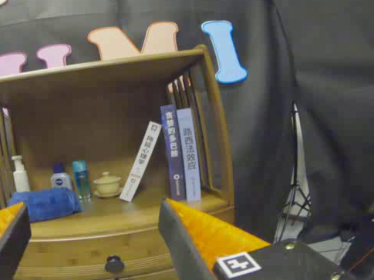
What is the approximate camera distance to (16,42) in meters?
0.69

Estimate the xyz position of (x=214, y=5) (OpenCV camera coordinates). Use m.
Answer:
(0.179, -0.693, 1.023)

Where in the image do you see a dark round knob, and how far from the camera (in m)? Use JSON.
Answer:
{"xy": [114, 264], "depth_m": 0.456}

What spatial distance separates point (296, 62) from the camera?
1171 mm

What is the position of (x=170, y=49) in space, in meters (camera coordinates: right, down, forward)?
(-0.049, -0.397, 0.923)

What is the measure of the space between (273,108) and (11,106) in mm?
1058

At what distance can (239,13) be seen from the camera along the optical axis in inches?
42.22

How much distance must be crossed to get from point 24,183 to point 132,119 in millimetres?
423

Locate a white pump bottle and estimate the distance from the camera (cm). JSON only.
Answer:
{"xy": [20, 175], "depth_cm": 61.8}

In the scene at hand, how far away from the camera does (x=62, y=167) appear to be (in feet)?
2.32

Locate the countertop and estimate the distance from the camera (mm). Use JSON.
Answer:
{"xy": [129, 206], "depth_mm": 638}

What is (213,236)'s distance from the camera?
0.12 m

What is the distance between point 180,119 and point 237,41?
26.54 inches

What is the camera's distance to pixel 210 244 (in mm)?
109

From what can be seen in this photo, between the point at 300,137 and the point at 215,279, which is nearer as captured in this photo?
the point at 215,279

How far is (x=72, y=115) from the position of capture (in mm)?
755

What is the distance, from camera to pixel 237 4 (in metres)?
1.08

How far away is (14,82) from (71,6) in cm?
58.6

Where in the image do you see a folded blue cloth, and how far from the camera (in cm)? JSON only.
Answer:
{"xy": [45, 203], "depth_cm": 51.8}

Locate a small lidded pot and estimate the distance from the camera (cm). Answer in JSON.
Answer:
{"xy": [106, 184], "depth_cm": 70.6}

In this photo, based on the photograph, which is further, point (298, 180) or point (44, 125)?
point (298, 180)

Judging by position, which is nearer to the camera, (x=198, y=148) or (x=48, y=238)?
(x=48, y=238)
